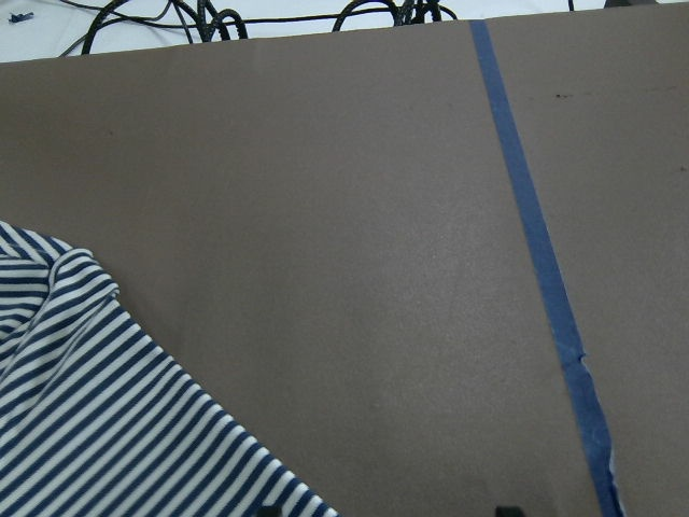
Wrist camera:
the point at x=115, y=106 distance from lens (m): 0.294
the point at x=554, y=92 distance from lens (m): 0.272
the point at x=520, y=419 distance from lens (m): 0.178
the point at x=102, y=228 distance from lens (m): 0.243
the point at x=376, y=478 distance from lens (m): 0.171
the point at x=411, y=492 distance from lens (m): 0.168
